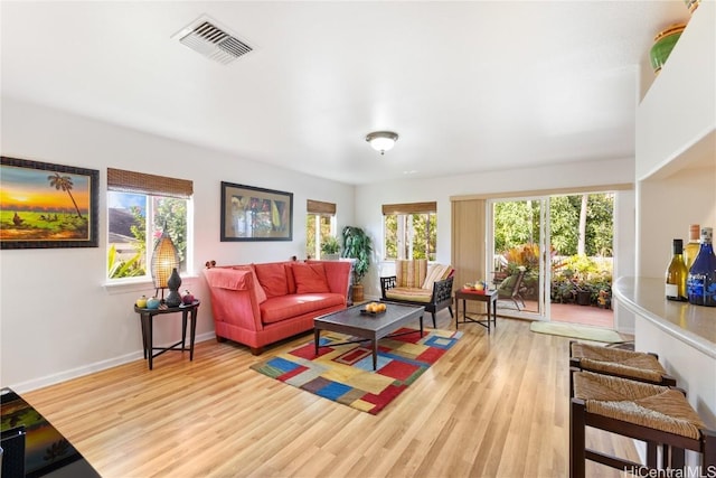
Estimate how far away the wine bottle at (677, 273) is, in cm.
129.0
